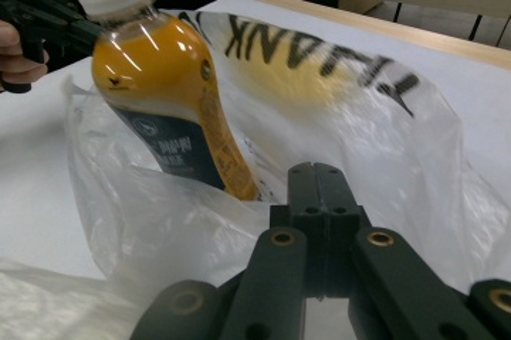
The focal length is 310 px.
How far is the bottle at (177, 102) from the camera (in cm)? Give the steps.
True span: about 4.7 cm
Edges: (124, 121), (215, 89)
Span in the image = sqrt((215 - 124)^2 + (121 - 89)^2) = 96 px
Depth = focal length * true span / span in the image = 310 * 4.7 / 96 = 15.2 cm
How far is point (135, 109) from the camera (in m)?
0.144
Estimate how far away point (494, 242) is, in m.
0.184
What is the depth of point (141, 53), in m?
0.134
